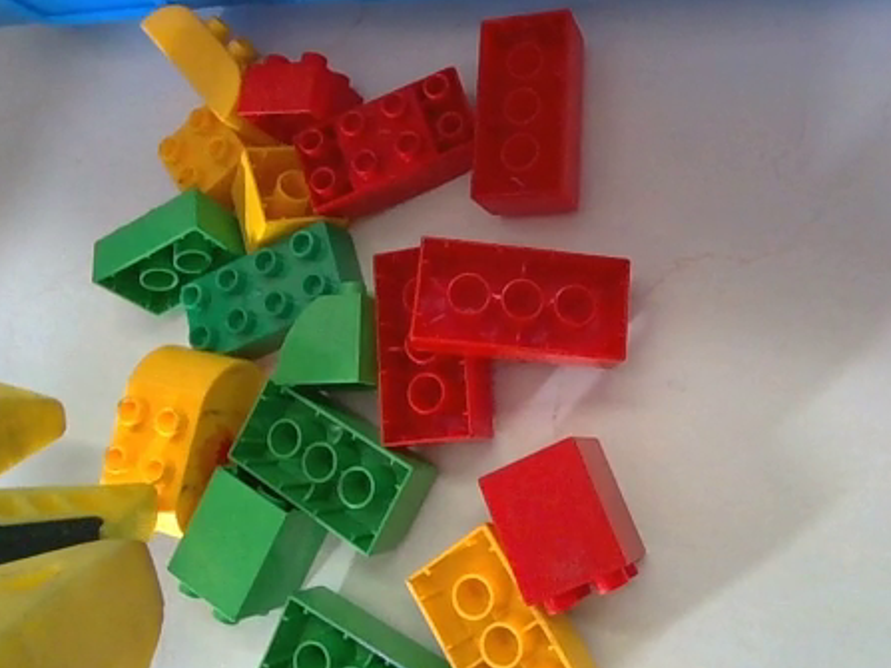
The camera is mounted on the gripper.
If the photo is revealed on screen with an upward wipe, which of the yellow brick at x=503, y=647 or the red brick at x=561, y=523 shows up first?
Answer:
the yellow brick
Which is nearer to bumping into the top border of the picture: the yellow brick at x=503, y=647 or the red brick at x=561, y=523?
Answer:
the red brick
